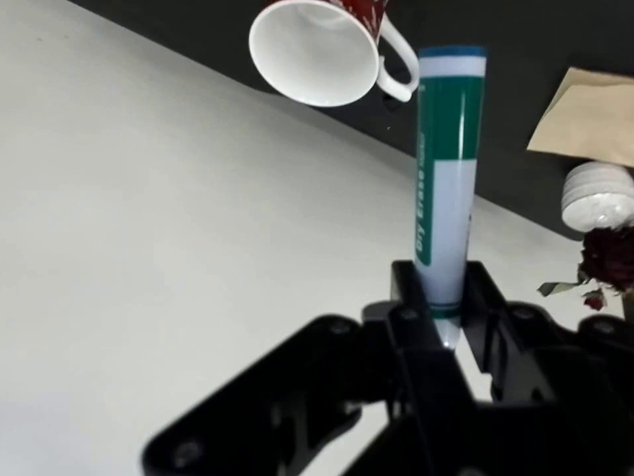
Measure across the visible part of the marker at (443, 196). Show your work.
Real span ≈ 1.7 cm
Endpoints: (416, 196), (473, 198)
Span in pixels = √((473 - 416)² + (198 - 196)²) = 57 px
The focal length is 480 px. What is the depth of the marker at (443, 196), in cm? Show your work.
Distance from the camera = focal length · real span / span in pixels = 480 · 1.7 / 57 = 14.3 cm
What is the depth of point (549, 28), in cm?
39.4
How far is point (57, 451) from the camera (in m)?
0.458
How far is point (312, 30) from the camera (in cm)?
36.0
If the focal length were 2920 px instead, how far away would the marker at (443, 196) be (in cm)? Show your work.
Distance from the camera = focal length · real span / span in pixels = 2920 · 1.7 / 57 = 87.1 cm
